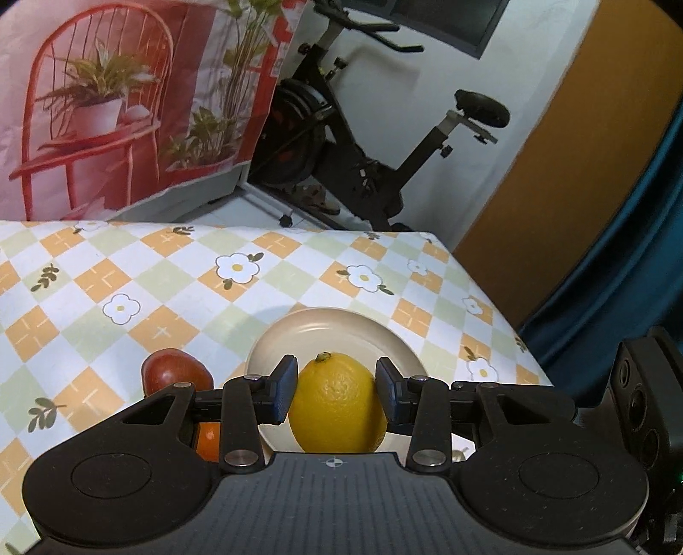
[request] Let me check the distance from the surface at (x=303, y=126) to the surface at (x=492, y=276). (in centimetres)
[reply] 89.7
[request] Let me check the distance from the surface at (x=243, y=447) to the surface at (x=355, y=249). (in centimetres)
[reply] 46.4
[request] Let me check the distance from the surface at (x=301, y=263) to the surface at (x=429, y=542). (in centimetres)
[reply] 41.7
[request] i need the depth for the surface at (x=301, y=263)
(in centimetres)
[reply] 44.2
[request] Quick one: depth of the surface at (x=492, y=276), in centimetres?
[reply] 85.9
